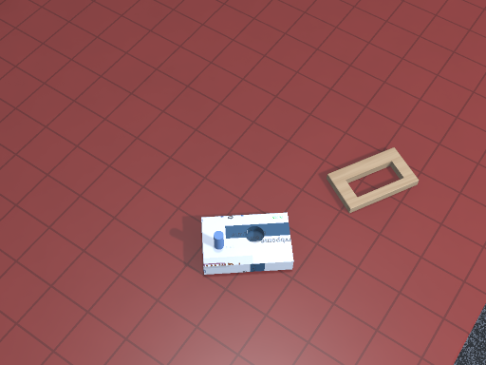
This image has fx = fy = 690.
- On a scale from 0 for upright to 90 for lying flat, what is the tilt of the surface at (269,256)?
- 90 degrees
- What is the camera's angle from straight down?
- 34 degrees
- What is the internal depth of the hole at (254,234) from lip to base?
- 0.9 cm
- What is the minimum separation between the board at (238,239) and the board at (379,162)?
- 6.2 cm
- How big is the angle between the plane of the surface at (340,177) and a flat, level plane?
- 0 degrees
